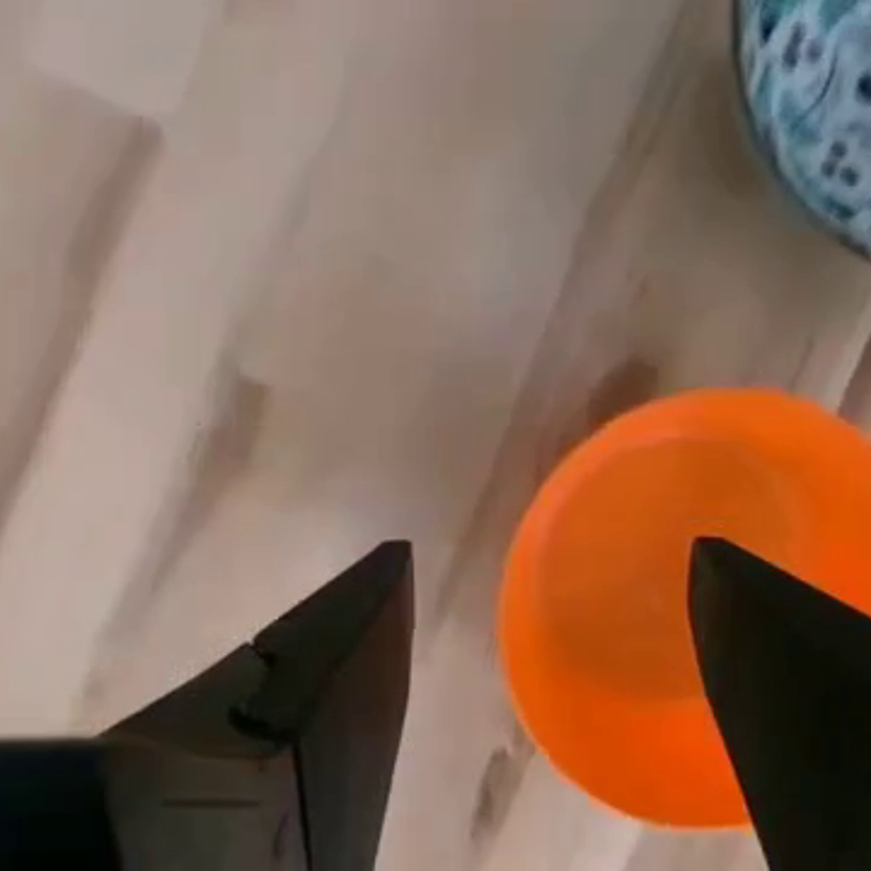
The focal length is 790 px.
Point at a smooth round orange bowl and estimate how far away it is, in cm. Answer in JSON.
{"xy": [731, 463], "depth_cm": 24.1}
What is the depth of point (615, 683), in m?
0.246
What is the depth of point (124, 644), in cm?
23.9
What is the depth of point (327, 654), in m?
0.071
